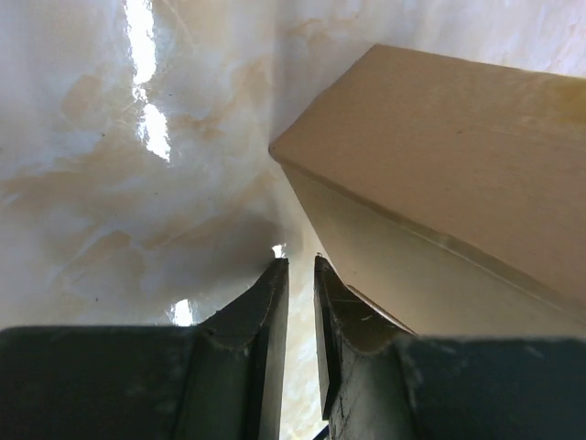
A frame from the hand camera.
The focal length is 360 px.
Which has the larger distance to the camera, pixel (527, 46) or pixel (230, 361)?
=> Pixel (527, 46).
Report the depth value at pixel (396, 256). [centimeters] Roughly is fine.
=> About 11 centimeters.
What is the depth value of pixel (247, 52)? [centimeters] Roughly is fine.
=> About 10 centimeters.
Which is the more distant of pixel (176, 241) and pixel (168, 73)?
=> Pixel (176, 241).
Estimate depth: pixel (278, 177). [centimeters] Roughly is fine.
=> About 13 centimeters.
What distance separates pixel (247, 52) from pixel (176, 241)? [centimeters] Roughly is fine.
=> About 6 centimeters.
